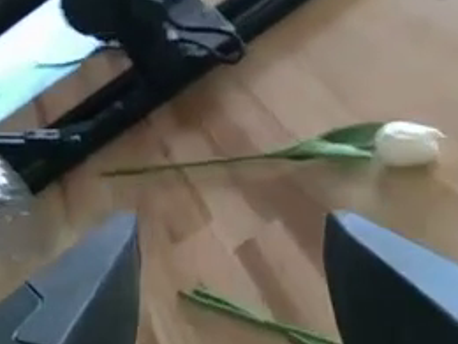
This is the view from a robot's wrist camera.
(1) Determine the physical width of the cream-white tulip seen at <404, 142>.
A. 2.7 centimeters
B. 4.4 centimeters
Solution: B. 4.4 centimeters
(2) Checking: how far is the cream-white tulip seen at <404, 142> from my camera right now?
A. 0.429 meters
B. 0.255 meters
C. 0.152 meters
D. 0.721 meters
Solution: A. 0.429 meters
